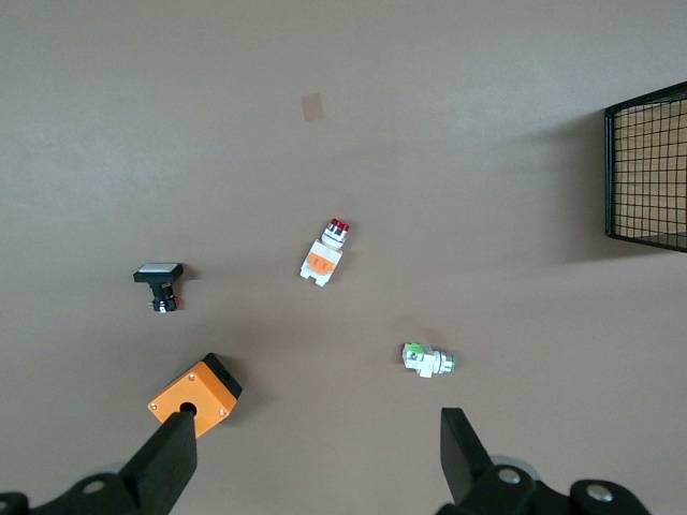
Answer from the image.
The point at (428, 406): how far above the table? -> 0.0 centimetres
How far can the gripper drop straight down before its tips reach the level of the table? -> 37.5 centimetres
